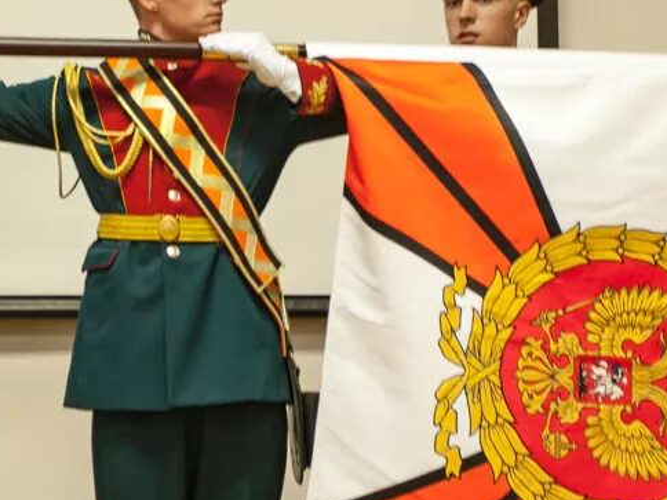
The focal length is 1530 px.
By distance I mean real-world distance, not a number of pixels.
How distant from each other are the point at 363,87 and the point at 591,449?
0.68 m

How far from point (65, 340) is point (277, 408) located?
0.89m

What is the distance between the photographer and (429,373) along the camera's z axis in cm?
240

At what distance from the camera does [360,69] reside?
2.50m

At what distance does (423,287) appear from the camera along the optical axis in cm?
242

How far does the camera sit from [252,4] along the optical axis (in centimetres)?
334

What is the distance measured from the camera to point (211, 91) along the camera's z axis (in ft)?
8.07

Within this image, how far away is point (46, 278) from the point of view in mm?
3204

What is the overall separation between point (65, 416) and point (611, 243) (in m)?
1.30

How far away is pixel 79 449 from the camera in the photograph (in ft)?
10.5

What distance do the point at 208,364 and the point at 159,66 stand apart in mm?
488

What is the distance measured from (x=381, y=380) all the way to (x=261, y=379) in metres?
0.19

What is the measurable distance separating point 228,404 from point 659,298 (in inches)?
27.7

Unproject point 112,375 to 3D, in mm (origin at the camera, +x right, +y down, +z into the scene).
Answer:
(-344, 195, 2358)

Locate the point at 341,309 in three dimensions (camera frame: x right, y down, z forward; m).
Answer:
(0.01, 0.09, 2.43)

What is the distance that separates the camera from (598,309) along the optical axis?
8.06ft

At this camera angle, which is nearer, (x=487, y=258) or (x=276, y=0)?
(x=487, y=258)

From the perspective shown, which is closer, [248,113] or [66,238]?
[248,113]

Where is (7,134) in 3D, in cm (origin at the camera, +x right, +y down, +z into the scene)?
(-52, -19, 244)

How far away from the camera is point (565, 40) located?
3476mm

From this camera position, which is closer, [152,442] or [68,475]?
[152,442]
